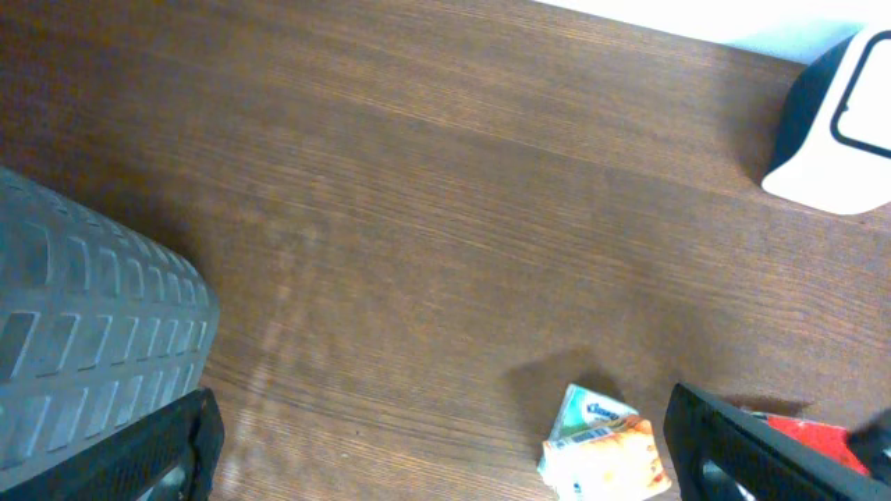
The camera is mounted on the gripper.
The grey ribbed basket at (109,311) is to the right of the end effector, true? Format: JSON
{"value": false}
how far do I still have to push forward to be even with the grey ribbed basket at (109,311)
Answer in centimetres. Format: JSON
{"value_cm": 11.6}
